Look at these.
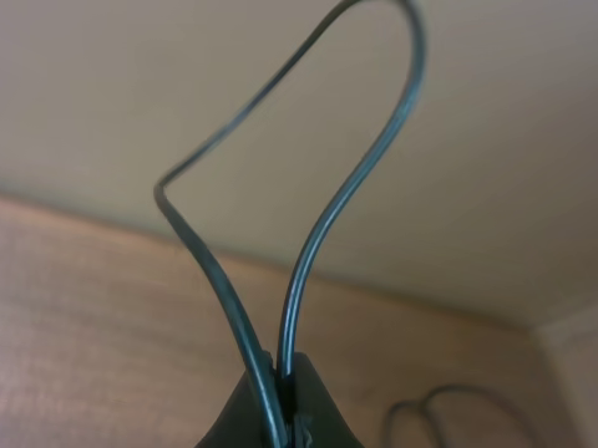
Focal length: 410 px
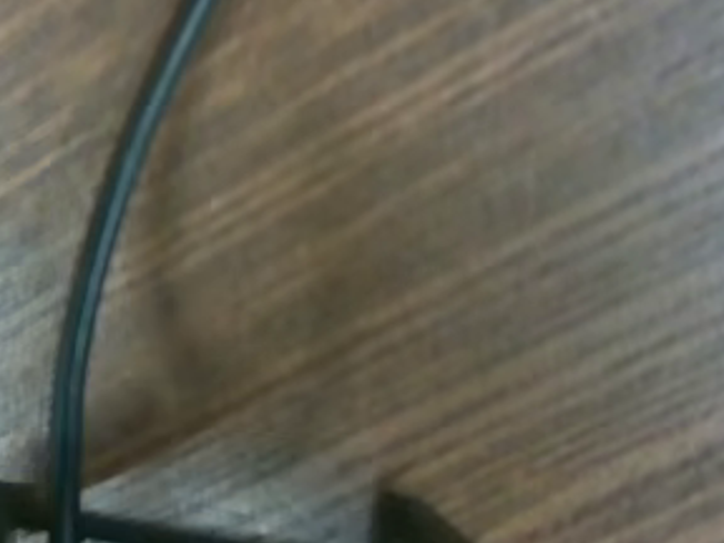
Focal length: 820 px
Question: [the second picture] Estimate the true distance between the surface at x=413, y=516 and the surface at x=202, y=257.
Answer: 3.5cm.

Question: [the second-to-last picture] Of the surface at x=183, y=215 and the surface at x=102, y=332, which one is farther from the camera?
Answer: The surface at x=183, y=215.

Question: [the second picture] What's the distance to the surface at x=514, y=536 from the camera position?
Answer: 10.2cm.

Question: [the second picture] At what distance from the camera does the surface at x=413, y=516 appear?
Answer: 8.8cm.

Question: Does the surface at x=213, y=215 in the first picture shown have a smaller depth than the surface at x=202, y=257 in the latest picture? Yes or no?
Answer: No.

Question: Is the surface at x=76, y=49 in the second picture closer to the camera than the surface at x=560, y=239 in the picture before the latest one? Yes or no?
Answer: Yes.

